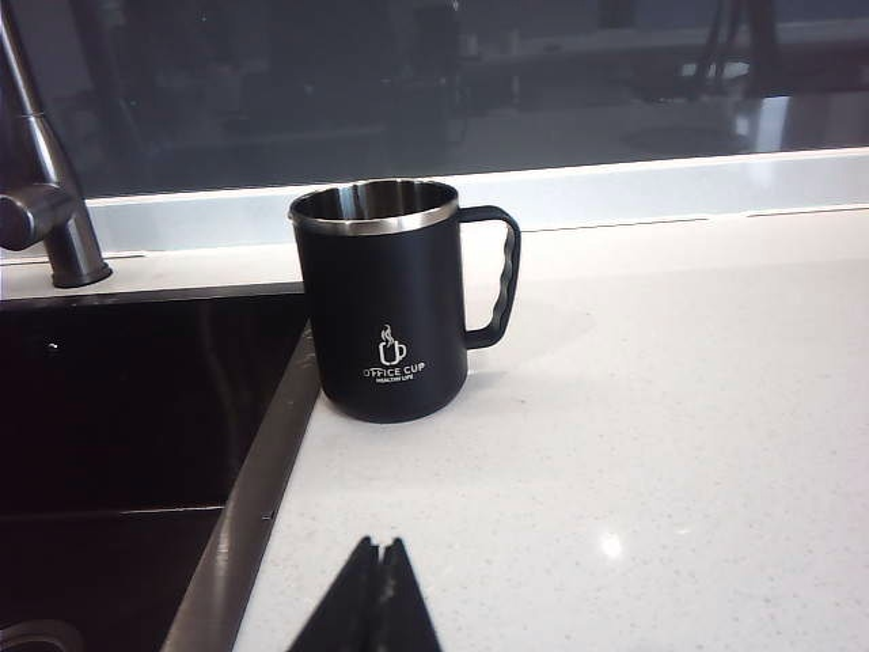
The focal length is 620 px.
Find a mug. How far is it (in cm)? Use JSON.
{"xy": [378, 243], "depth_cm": 27.7}
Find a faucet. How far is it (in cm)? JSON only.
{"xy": [46, 209], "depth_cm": 49.1}
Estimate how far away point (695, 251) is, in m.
0.528
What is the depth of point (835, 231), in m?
0.554
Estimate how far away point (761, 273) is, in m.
0.475
